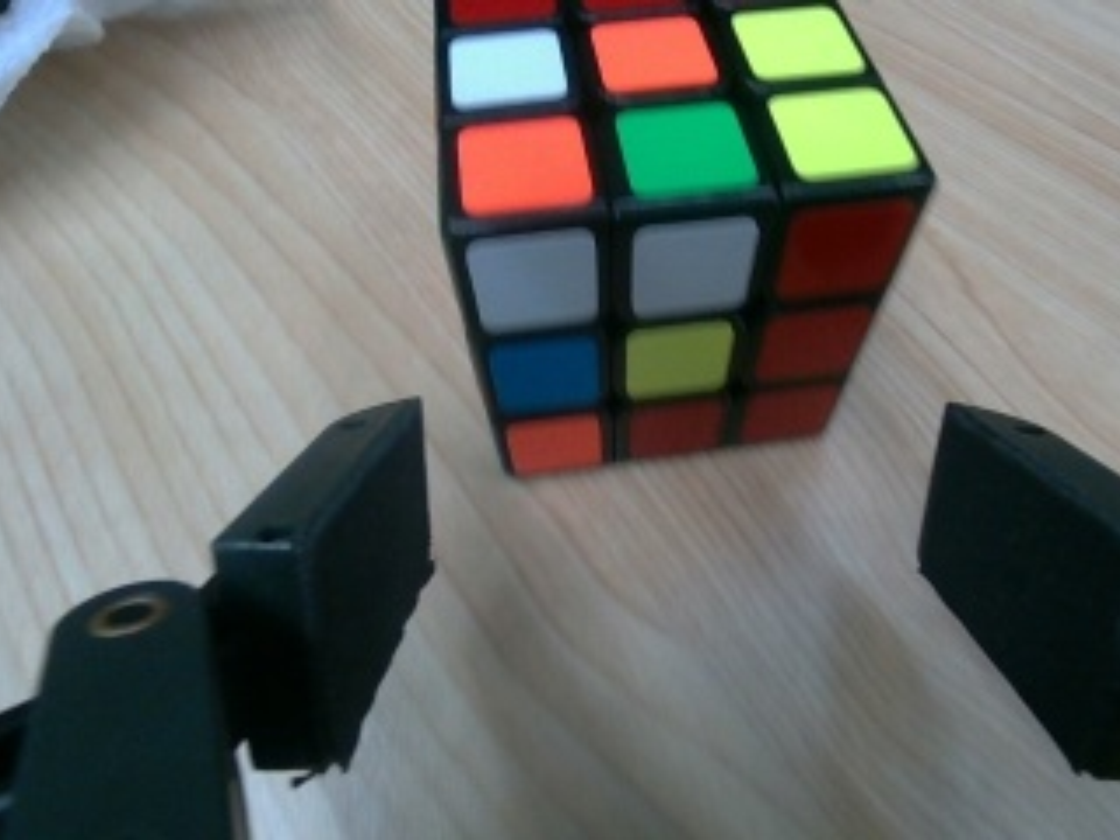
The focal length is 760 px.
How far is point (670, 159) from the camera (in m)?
0.085
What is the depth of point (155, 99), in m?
0.187
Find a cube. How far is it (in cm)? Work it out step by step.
Pixel: (673, 225)
Endpoints: (442, 238), (911, 238)
Size in pixels = 911 − 442 = 469 px
Real size ≈ 5.4 cm
Distance = focal length × real size ÷ size in pixels = 760 × 5.4 ÷ 469 = 8.8 cm
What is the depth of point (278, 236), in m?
0.161
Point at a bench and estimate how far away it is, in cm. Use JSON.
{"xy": [124, 316], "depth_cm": 15.0}
